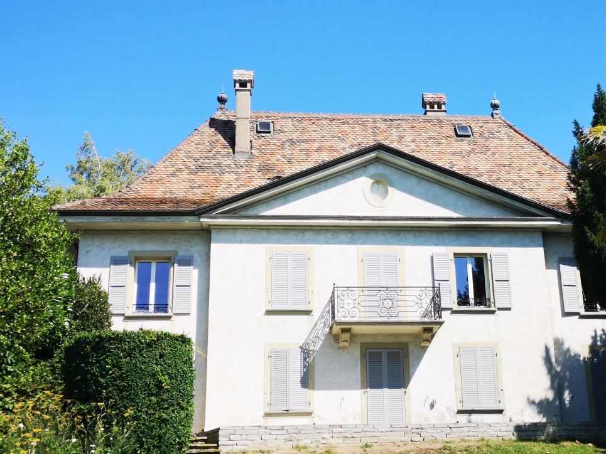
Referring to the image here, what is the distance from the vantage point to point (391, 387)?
21.0 m

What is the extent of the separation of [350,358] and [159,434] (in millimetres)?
5903

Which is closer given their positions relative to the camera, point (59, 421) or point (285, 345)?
point (59, 421)

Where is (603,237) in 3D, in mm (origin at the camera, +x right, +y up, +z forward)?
(5356, -200, 13831)

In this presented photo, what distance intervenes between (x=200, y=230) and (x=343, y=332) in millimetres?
4854

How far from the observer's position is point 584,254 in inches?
744

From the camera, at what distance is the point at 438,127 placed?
2700 centimetres

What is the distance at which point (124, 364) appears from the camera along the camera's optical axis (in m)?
17.0

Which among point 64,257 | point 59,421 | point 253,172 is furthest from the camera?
point 253,172

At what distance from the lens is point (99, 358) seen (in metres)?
17.2

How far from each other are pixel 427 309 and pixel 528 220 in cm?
389

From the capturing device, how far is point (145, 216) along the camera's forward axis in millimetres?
21538

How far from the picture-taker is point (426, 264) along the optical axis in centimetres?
2172

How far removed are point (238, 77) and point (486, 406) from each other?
12509mm

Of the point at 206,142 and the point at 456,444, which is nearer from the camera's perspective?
the point at 456,444

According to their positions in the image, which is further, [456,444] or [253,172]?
[253,172]

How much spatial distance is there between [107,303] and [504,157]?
13.1 m

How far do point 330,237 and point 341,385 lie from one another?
3886 millimetres

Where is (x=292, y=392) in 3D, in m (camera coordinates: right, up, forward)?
(-0.22, -4.20, 20.73)

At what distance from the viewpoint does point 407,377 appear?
2103 cm

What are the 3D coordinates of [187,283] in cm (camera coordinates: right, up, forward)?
(-303, -147, 2165)

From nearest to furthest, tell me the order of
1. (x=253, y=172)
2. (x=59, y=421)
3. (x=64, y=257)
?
1. (x=59, y=421)
2. (x=64, y=257)
3. (x=253, y=172)

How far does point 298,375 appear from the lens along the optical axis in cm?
2082
